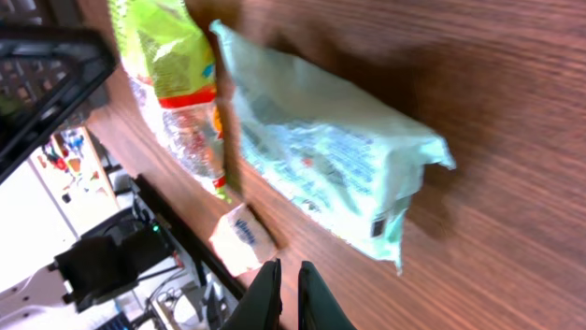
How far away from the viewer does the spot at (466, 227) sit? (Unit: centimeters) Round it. Somewhere near 12 cm.
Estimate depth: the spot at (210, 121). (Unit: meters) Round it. 0.23 m.
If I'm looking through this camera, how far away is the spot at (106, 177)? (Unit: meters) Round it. Maybe 2.07 m.
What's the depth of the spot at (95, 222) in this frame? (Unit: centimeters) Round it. Looks like 225 cm.
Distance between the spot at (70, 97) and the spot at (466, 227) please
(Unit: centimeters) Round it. Straight line: 17 cm.
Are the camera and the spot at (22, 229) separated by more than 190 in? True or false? false
